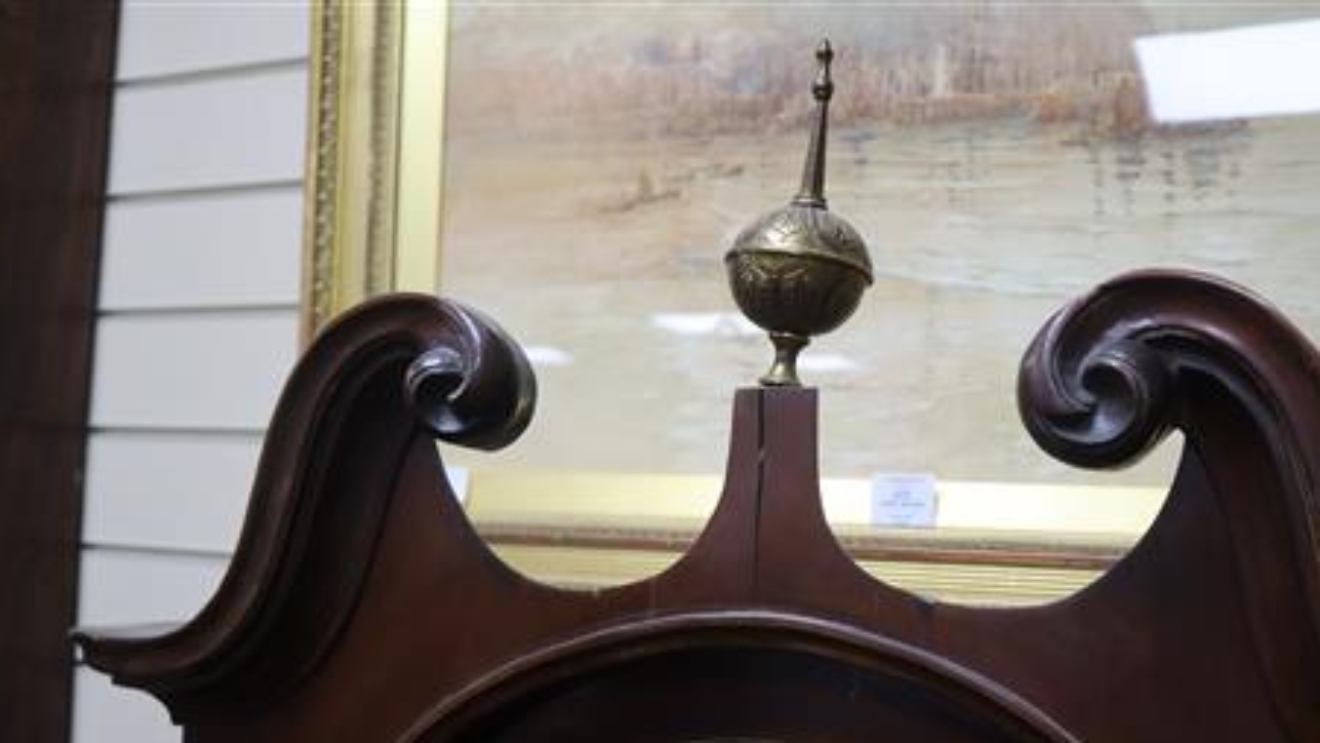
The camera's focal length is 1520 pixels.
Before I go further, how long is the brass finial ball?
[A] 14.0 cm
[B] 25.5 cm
[A] 14.0 cm
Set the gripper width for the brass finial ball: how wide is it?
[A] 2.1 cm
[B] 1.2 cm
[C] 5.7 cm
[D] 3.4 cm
[C] 5.7 cm
